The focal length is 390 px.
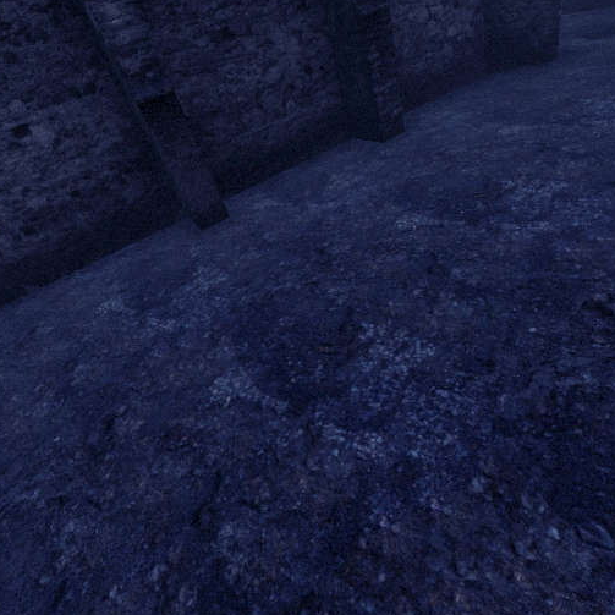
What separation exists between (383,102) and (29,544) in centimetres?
873

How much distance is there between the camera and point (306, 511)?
2.67 metres

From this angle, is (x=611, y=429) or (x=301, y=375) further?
(x=301, y=375)

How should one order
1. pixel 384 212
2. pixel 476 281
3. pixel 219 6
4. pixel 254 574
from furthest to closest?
pixel 219 6, pixel 384 212, pixel 476 281, pixel 254 574

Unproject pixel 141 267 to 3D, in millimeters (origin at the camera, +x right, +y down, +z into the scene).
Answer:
(-2923, -702, 7013)

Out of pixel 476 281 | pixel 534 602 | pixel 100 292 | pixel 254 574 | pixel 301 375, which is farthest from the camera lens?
pixel 100 292

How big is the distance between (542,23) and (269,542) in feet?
40.1

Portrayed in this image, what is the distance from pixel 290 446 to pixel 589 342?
2525mm

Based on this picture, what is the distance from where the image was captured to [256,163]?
862 centimetres

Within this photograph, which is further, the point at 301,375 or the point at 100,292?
the point at 100,292

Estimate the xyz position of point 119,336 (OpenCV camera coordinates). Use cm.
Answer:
(-252, 40, 532)

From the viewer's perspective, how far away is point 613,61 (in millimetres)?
8274

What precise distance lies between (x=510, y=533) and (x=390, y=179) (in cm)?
583

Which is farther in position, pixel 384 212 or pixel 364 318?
pixel 384 212

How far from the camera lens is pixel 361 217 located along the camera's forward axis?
6.00 m

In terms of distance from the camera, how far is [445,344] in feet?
11.4

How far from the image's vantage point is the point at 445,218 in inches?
206

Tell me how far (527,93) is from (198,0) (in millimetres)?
6723

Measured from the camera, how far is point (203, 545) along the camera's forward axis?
2697mm

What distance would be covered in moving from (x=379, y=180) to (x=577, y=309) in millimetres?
4377

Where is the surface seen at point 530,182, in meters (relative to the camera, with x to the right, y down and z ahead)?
(3.04, -1.69, 5.30)

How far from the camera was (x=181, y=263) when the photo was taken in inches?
261

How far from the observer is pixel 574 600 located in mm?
1891
